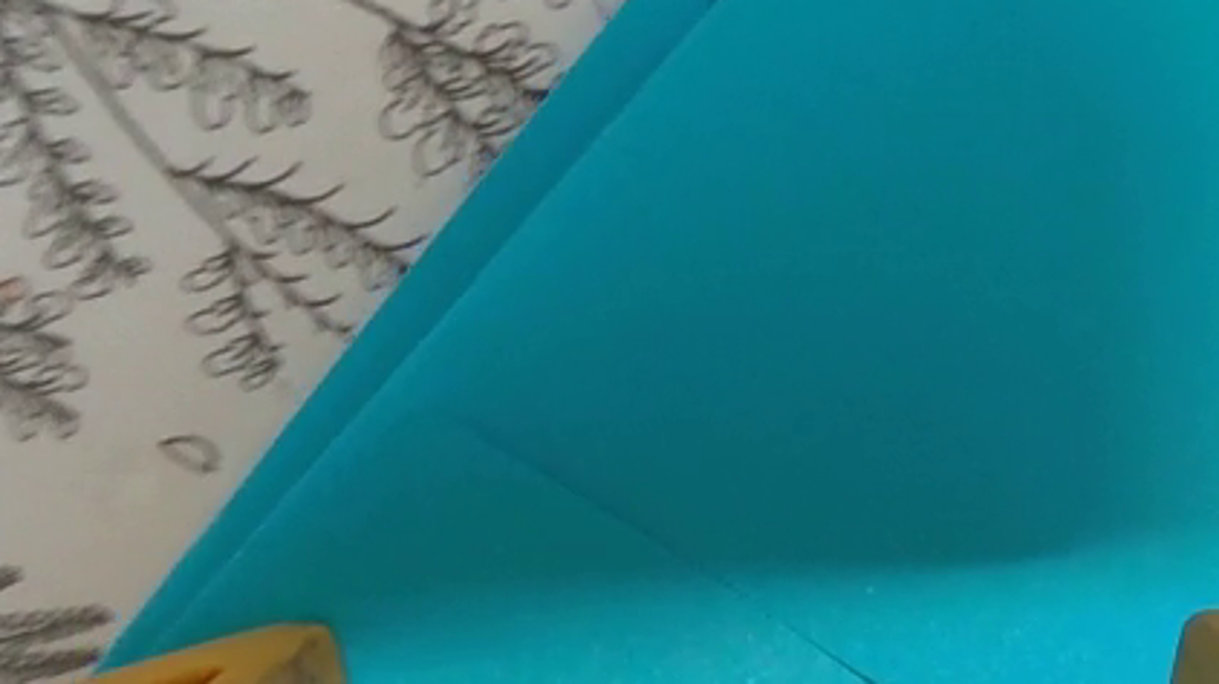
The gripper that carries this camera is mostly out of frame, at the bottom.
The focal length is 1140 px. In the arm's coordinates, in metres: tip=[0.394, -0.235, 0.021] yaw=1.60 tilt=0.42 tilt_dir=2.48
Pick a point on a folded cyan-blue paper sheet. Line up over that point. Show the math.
Folded cyan-blue paper sheet: pixel (1032, 194)
Where the gripper would land: (730, 631)
Error right in the picture ≈ 0.027 m
Error up in the picture ≈ 0.038 m
Picture right, in the arm's axes = (cos(yaw), sin(yaw)) = (cos(1.60), sin(1.60)) = (-0.029, 1.000)
Picture up, in the arm's axes = (-sin(yaw), cos(yaw)) = (-1.000, -0.029)
Move = error right × picture right + error up × picture up = 0.027 × (-0.029, 1.000) + 0.038 × (-1.000, -0.029) = (-0.039, 0.026) m
New position = tip + move = (0.394, -0.235) + (-0.039, 0.026) = (0.355, -0.209) m
Distance to move = √((-0.039)² + 0.026²) = 0.047 m
Lined up before moving (within 0.02 m)? 0.047 ≥ 0.02, so no
